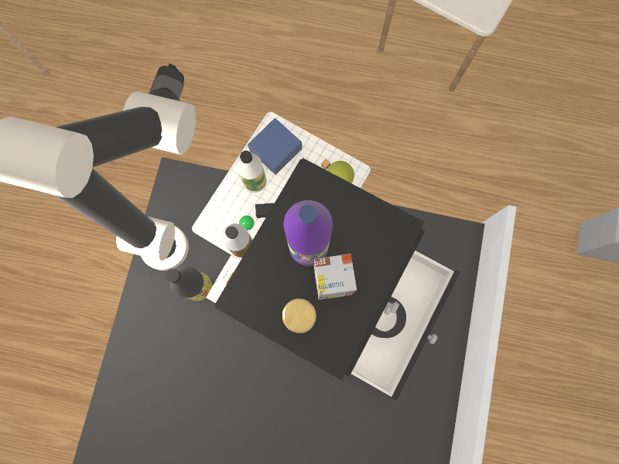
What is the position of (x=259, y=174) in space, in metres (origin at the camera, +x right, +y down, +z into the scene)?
(-0.133, -0.153, 1.317)

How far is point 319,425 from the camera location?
1.310 metres

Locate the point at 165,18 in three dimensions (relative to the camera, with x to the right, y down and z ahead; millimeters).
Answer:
(-691, -1025, 2374)

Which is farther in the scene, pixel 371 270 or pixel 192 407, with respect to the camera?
pixel 192 407

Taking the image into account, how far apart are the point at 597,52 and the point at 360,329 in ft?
6.766

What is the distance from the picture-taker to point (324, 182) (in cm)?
114.6

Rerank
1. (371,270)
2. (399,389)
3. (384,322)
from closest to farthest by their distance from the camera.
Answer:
1. (371,270)
2. (399,389)
3. (384,322)

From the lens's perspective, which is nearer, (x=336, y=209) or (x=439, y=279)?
(x=336, y=209)

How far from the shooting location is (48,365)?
2049 millimetres

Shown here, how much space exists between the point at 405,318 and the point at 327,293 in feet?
1.371

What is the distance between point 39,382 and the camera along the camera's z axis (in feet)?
6.678

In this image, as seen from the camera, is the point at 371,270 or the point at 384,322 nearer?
the point at 371,270

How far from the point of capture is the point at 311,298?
1.092 metres

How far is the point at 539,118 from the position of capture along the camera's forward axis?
2266 millimetres

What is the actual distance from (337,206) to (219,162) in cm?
121.5

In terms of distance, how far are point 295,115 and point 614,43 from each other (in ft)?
5.077

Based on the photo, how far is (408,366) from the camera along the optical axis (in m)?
1.252

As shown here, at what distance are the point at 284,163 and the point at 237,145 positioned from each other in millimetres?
870

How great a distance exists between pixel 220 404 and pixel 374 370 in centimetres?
42.1

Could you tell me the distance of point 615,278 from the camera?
2.117 m

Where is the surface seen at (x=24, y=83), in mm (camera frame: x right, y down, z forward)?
(-1327, -693, 2307)

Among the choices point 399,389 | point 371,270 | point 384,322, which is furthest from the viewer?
point 384,322

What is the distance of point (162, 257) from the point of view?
1.235m
